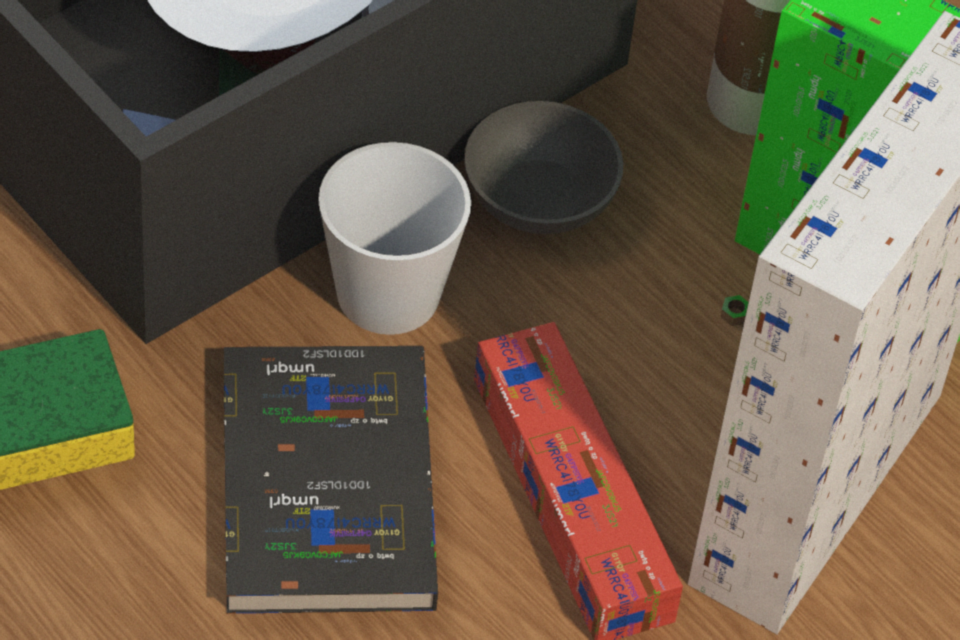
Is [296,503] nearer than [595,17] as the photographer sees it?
Yes

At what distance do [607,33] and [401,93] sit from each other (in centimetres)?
17.8

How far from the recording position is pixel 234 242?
6.272ft

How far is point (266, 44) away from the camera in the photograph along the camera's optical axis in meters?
1.93

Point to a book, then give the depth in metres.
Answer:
[328,480], 1.850 metres

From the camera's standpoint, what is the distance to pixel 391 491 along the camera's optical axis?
1.85 m

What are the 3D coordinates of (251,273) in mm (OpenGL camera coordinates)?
(-138, 28, -1949)

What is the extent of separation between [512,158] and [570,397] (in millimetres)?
211

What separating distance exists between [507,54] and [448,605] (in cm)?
35.7

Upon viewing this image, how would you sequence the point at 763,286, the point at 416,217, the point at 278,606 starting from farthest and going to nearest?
the point at 416,217 > the point at 278,606 > the point at 763,286

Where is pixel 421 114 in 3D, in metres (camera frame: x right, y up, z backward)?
(-0.035, 0.124, -1.955)

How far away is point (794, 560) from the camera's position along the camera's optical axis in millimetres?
1769

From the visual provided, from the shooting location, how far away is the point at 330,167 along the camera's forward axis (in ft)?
6.32

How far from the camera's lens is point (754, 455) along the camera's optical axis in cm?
172.2

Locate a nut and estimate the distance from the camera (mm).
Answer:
(737, 304), 1966 mm

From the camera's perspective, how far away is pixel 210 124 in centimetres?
181.0

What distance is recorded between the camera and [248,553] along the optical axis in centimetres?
181.7

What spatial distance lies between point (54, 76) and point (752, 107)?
18.11 inches
